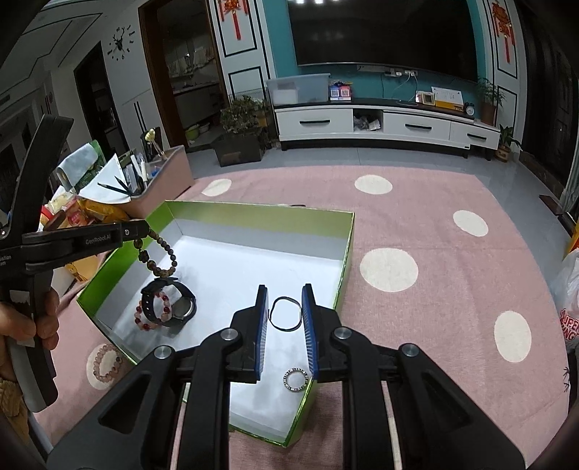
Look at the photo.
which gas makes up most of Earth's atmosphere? Nitrogen
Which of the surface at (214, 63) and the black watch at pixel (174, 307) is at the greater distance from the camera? surface at (214, 63)
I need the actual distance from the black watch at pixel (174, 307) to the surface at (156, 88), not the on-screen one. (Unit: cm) 268.8
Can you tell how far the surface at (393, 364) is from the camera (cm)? 6.2
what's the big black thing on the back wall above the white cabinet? A TV
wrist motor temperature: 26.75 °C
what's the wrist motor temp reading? 26.75 °C
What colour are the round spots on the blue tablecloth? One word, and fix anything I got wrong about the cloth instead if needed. Pink
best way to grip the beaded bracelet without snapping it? Pinch gently, don't stretch it
